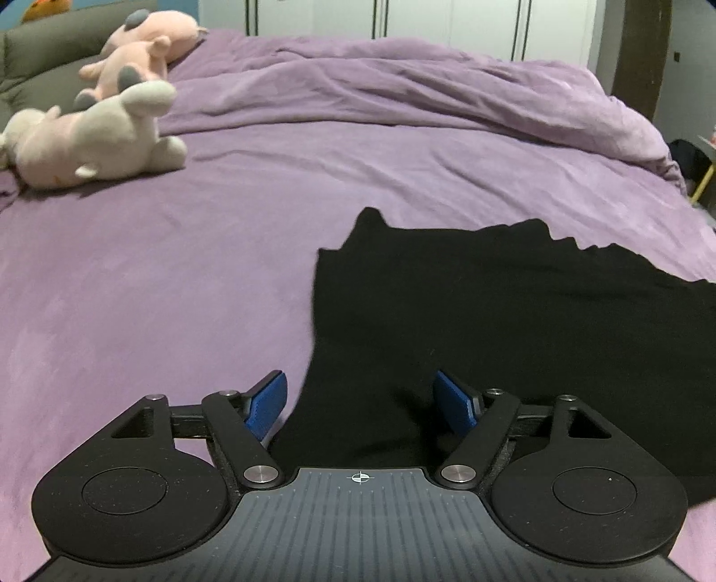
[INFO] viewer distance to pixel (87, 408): 0.156 m.
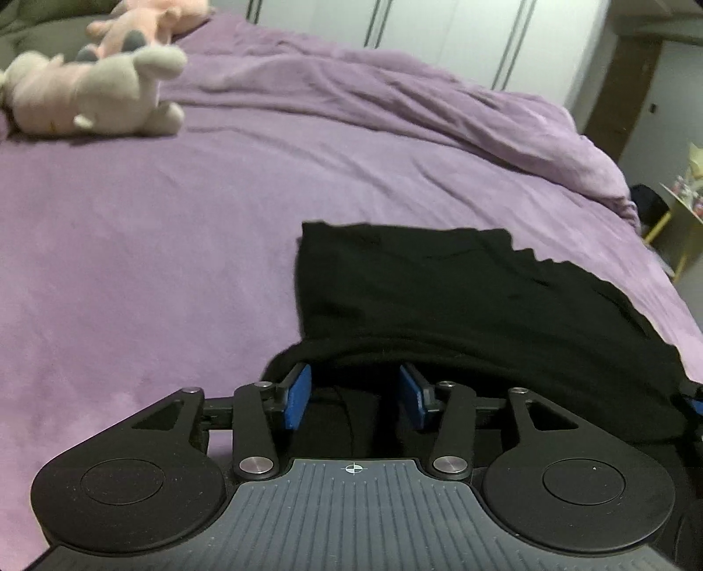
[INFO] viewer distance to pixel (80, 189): 0.257 m.
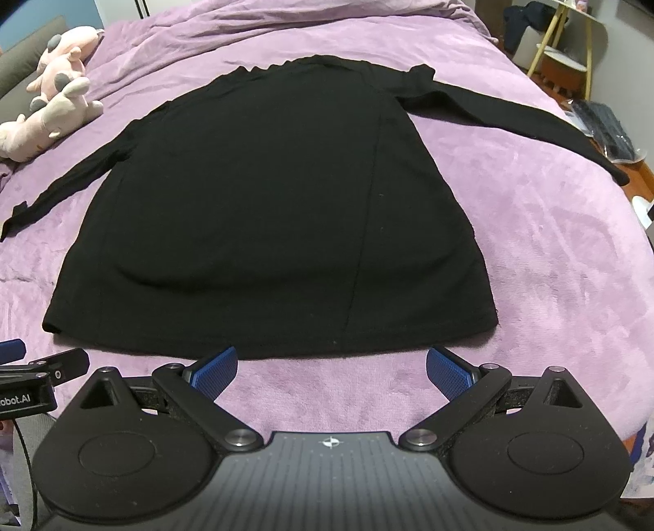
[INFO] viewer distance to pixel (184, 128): 0.390 m.
